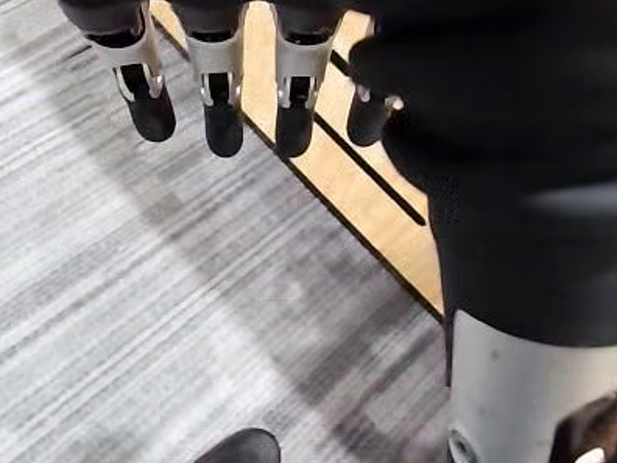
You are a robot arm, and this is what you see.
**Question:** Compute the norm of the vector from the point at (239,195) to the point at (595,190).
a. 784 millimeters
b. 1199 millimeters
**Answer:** a.

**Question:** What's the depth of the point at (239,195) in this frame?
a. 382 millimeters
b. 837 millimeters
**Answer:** b.

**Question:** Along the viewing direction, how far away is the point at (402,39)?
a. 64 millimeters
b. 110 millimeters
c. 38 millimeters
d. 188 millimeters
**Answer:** a.

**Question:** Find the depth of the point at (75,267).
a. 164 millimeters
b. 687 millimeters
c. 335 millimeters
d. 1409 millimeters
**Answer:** b.

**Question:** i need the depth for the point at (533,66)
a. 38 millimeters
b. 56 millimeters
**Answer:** b.

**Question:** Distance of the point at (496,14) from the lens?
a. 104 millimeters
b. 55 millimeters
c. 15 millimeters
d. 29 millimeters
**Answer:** b.

